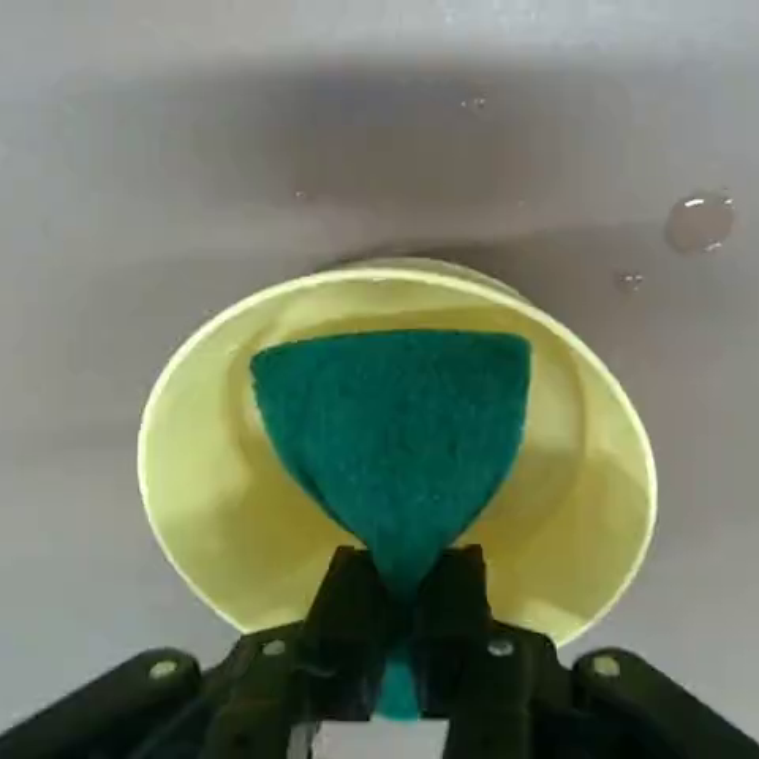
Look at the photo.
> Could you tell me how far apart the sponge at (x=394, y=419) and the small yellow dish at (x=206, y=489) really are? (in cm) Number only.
6.1
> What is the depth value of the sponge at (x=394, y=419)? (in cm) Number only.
13.1
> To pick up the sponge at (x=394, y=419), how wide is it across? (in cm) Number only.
4.9
